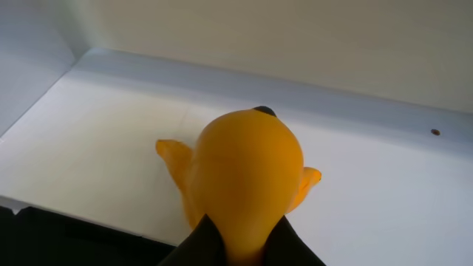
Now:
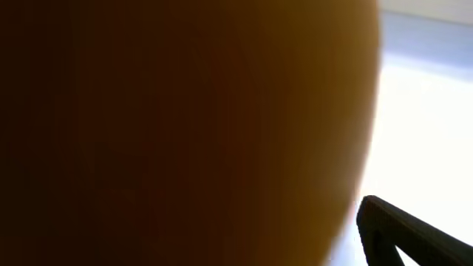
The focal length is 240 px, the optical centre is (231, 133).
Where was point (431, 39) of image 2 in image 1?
[373, 110]
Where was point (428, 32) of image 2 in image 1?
[371, 105]
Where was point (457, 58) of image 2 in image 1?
[392, 123]
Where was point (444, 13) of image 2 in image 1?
[380, 93]
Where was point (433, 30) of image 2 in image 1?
[374, 104]
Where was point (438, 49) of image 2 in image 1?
[379, 117]
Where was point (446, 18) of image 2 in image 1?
[382, 96]
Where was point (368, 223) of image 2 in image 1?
on the gripper
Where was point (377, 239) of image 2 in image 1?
on the gripper
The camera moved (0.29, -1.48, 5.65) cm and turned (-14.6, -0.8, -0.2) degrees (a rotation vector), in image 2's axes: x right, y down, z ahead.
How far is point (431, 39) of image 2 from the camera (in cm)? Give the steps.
In image 1: (373, 110)
Lens distortion: small
Corrected for the turn = (373, 110) rotated by (14.6, 0.8, 0.2) degrees = (386, 45)
Parallax in x = 386 - 431 = -45 px
Pixels from centre = 386 - 231 = 155 px
Depth = (focal length * move right - pixels from centre * move ahead) / parallax = (240 * 0.29 - 155 * 5.65) / (-45) = (69.6 - 875.75) / (-45) = -806.15 / (-45) = 17.9 cm
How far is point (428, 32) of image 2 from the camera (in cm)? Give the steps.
In image 1: (371, 105)
Lens distortion: small
Corrected for the turn = (371, 105) rotated by (14.6, 0.8, 0.2) degrees = (385, 40)
Parallax in x = 385 - 428 = -43 px
Pixels from centre = 385 - 231 = 154 px
Depth = (focal length * move right - pixels from centre * move ahead) / parallax = (240 * 0.29 - 154 * 5.65) / (-43) = (69.6 - 870.1) / (-43) = -800.5 / (-43) = 18.6 cm
